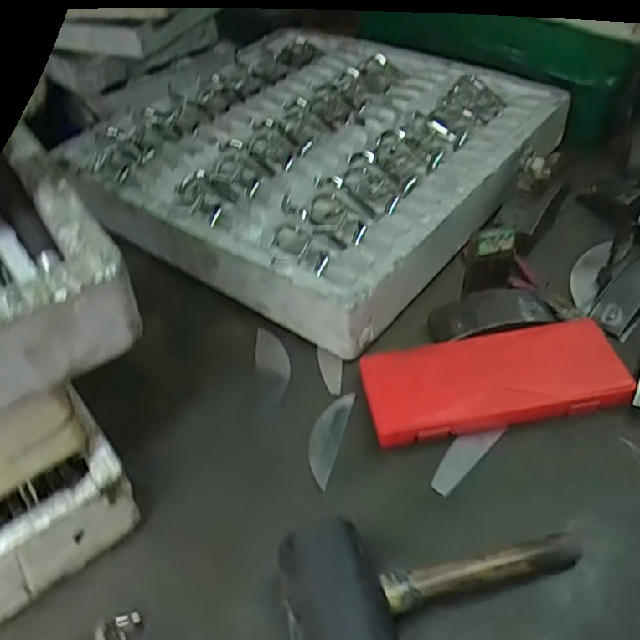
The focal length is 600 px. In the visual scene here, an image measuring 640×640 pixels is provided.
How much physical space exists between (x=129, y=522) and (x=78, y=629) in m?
0.087

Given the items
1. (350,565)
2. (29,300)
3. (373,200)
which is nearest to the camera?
(29,300)

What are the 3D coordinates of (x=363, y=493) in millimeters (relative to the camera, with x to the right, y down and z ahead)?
(39, 155, 538)

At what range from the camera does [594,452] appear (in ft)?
1.855

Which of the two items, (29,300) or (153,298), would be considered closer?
(29,300)

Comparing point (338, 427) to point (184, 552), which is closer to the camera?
point (184, 552)

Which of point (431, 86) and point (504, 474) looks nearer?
point (504, 474)

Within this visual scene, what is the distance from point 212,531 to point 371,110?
613 mm

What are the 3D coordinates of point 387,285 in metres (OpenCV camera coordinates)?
(0.071, -0.037, 0.634)

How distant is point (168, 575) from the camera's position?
1.666 ft

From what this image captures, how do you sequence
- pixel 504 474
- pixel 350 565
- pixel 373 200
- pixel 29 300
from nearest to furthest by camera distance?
1. pixel 29 300
2. pixel 350 565
3. pixel 504 474
4. pixel 373 200

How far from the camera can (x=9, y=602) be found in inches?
19.00

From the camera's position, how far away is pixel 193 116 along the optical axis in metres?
0.926

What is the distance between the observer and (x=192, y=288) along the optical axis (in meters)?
0.765

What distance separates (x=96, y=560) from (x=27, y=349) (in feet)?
0.793

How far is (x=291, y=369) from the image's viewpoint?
0.673 meters

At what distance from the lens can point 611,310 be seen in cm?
67.4

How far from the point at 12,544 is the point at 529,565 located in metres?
0.398

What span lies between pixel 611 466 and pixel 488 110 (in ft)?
1.768

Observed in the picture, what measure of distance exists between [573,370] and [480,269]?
0.142 metres

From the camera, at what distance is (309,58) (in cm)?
101.5

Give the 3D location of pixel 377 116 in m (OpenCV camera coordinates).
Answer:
(0.082, -0.289, 0.860)

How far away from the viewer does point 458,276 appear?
2.470ft
